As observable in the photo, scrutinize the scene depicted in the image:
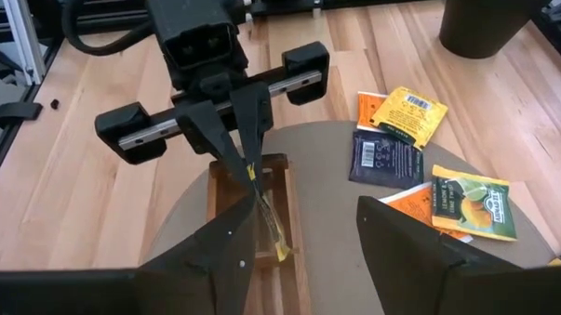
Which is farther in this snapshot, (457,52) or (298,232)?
(457,52)

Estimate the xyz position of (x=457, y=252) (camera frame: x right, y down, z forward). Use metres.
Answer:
(0.039, 0.021, 0.065)

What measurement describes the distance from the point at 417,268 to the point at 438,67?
403mm

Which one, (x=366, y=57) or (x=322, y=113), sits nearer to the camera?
(x=322, y=113)

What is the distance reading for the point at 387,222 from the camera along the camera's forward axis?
0.271 feet

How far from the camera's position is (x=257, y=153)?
0.701 ft

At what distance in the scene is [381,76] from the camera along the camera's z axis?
39.6 centimetres

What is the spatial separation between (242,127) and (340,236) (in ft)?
0.48

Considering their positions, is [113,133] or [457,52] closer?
[113,133]

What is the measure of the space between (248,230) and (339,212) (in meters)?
0.23

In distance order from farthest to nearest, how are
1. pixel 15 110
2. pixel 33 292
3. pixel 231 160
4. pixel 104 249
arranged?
pixel 15 110 → pixel 104 249 → pixel 231 160 → pixel 33 292

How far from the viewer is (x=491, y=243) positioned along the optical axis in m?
0.27

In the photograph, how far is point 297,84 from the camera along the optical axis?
24.7 centimetres

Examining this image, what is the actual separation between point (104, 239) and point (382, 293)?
304mm

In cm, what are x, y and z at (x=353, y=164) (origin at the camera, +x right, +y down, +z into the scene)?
(7.8, 0.8, 32.1)

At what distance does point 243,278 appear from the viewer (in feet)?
0.27

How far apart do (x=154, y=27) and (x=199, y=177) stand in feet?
0.57

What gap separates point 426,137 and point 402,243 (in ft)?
0.94

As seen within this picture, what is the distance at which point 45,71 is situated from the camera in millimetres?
447

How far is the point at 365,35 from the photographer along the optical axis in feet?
1.45

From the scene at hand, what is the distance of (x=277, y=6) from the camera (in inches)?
18.14

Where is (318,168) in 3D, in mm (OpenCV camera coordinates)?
(42, 12, 329)

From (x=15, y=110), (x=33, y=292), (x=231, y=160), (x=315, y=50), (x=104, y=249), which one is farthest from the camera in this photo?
(x=15, y=110)
